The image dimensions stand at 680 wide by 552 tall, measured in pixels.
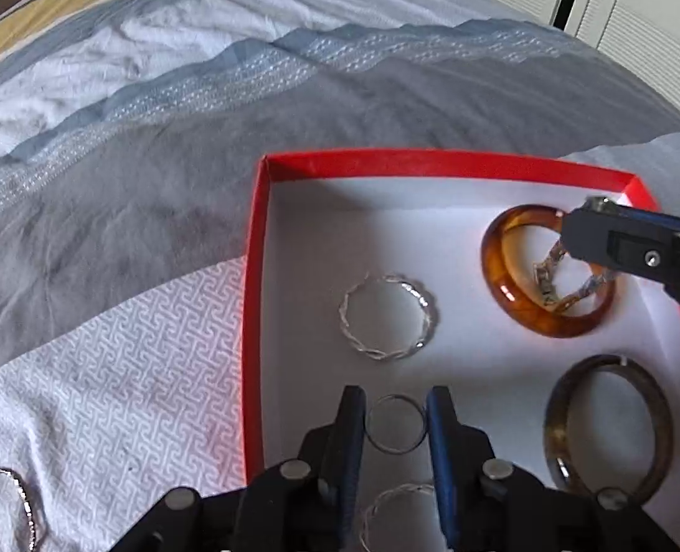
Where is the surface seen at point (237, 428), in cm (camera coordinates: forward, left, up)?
(13.6, 4.1, -5.8)

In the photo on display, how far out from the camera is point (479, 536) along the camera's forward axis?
0.058m

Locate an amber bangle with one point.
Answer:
(514, 292)

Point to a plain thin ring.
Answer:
(396, 425)

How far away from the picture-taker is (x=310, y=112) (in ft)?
0.792

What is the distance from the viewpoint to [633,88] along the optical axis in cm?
30.8

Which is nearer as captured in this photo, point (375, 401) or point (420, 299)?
point (375, 401)

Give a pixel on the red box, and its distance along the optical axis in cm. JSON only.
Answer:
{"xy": [251, 275], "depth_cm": 13.0}

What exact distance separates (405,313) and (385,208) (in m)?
0.055

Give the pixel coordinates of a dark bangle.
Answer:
[610,428]

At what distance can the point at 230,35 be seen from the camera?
340 millimetres

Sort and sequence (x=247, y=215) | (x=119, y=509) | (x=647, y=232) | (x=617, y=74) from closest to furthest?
(x=647, y=232) < (x=119, y=509) < (x=247, y=215) < (x=617, y=74)

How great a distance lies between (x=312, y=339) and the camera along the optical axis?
0.153 meters

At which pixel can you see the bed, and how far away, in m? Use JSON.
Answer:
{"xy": [111, 262], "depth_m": 0.178}

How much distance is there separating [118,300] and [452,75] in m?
0.287

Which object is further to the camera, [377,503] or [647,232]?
[377,503]

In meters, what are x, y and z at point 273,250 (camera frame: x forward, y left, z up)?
(0.161, 0.029, 0.011)

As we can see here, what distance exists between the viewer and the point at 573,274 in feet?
0.554

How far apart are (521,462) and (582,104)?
1.023 ft

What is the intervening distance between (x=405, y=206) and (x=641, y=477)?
17.4cm

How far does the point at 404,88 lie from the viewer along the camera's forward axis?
10.09 inches

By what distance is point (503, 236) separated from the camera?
173mm
